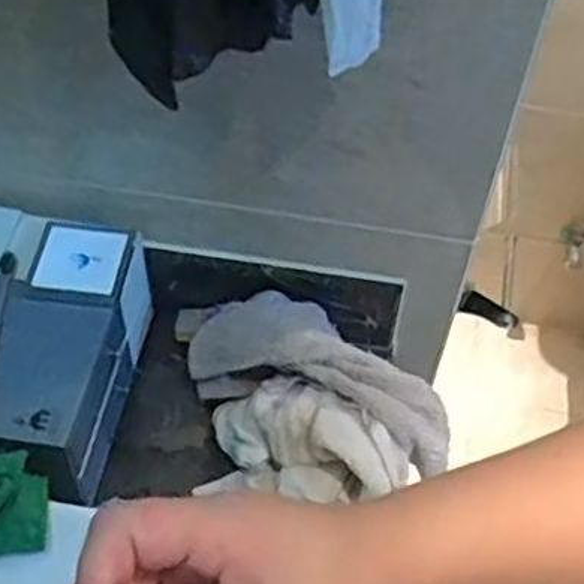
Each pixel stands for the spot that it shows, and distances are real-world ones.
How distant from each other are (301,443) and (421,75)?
350mm

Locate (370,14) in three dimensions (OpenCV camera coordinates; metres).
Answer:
(0.054, -0.185, 0.613)

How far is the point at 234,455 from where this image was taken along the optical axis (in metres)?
0.86

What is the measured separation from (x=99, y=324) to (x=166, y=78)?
0.29 metres

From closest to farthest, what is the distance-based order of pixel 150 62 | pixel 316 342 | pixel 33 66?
pixel 150 62, pixel 33 66, pixel 316 342

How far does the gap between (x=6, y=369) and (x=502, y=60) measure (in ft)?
1.62

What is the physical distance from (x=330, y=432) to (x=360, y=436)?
29mm

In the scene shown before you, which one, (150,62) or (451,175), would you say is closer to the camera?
(150,62)

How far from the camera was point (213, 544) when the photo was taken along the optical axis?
0.959 feet

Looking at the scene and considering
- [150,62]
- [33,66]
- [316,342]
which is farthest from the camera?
[316,342]

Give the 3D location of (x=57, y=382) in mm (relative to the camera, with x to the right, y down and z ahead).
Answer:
(-206, 81, 781)

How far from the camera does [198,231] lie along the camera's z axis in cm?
90.0

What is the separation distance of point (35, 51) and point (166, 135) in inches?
4.99

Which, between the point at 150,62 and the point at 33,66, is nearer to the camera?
the point at 150,62

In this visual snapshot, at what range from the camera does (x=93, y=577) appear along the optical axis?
11.02 inches

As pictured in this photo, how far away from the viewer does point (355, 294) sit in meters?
0.94

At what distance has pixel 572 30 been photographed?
135.1 centimetres

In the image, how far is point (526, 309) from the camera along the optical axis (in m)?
1.89

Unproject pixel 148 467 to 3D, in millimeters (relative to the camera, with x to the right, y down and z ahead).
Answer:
(-143, 177, 878)

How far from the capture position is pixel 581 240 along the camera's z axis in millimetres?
1665

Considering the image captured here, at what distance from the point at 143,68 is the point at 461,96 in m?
0.28

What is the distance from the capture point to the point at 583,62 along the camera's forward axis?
140.5cm
